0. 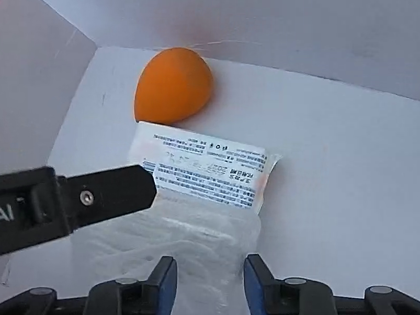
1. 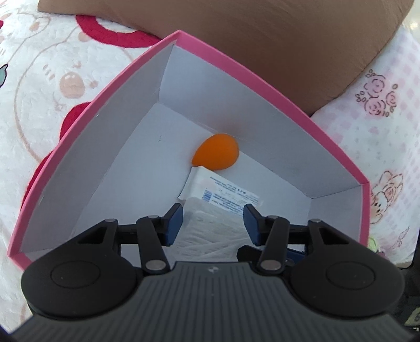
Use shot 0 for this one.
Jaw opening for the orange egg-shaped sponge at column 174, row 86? 42mm
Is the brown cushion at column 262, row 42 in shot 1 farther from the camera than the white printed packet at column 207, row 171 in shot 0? yes
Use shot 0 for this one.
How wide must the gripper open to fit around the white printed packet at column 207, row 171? 30mm
